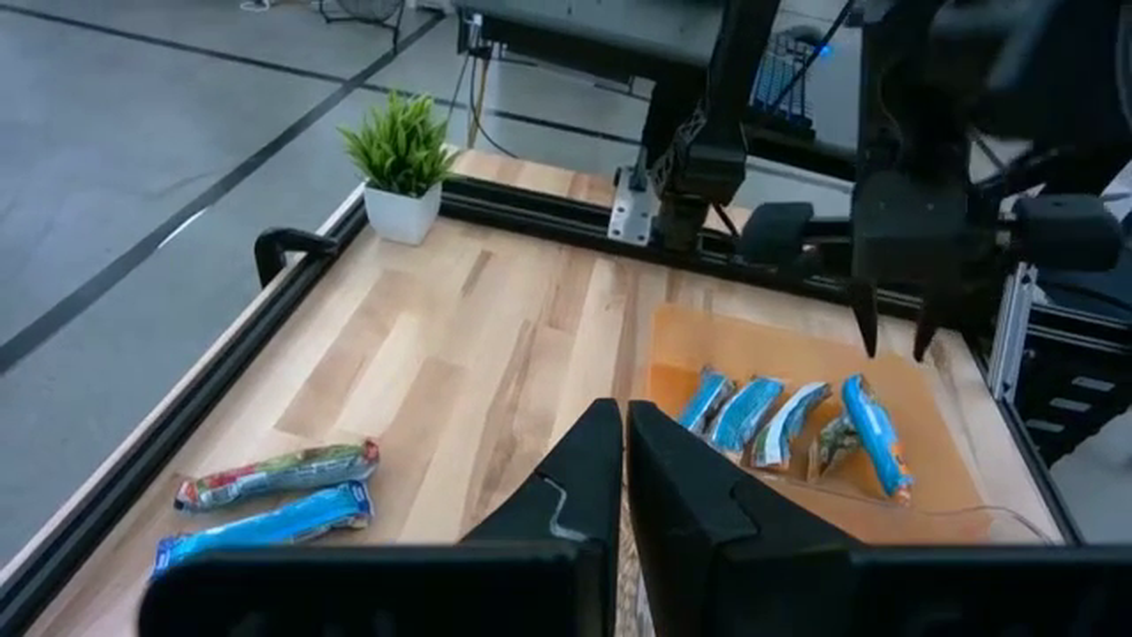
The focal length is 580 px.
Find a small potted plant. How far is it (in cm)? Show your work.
Pixel: (402, 158)
Edges: (386, 108), (427, 232)
Span in the image = sqrt((427 - 386)^2 + (232 - 108)^2) = 131 px
Physical span ≈ 13.8 cm
Distance from the camera = focal length * physical span / span in the image = 580 * 13.8 / 131 = 61.1 cm
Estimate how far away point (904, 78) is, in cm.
29.4
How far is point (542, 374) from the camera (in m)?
0.540
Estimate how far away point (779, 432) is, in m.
0.480
